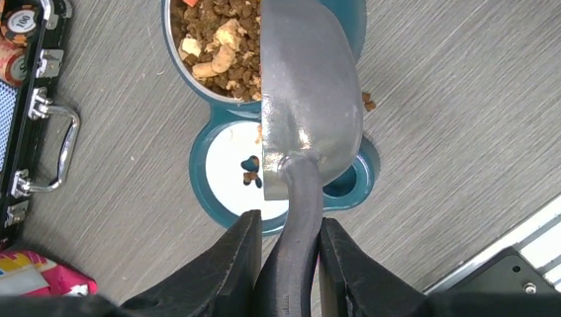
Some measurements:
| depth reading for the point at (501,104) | 13 in. |
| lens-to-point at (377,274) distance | 4 in. |
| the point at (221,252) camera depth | 4 in. |
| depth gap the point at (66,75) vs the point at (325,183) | 11 in. |
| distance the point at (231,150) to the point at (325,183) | 9 in. |
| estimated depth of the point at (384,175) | 15 in. |
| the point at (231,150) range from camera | 15 in. |
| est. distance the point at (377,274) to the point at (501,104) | 12 in. |
